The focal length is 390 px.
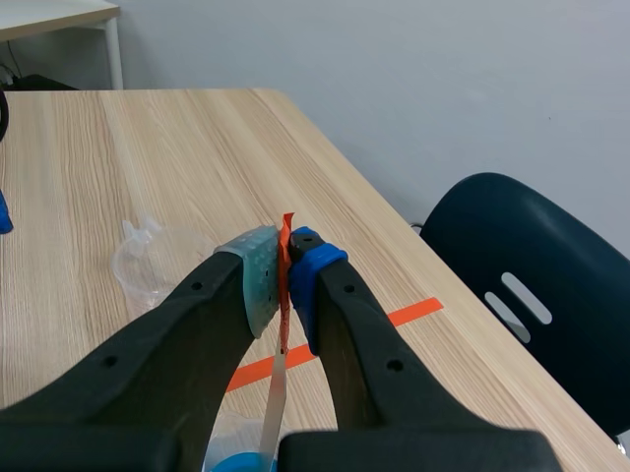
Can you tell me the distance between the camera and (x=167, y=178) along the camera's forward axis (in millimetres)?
594

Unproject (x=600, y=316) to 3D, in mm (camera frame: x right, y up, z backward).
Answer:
(414, -122, -563)

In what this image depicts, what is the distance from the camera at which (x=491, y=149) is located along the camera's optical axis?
985mm

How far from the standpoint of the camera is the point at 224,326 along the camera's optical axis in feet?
0.299

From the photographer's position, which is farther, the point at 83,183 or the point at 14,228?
the point at 83,183

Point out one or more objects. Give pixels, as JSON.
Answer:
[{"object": "thin plate", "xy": [281, 394]}]

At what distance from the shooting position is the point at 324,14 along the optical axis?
38.44 inches

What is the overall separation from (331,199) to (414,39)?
1.791 feet

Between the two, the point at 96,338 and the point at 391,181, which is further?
the point at 391,181

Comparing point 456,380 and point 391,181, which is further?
point 391,181

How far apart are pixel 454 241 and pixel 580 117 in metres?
0.442

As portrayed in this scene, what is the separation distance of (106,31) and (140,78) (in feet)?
0.554

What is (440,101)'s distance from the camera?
98.1 cm

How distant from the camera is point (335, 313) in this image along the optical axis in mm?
84

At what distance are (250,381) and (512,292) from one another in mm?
505

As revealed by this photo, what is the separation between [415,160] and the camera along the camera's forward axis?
42.90 inches

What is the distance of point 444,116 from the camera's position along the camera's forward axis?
0.996 m

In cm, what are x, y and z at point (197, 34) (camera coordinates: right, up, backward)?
(-36.6, 58.9, -112.8)
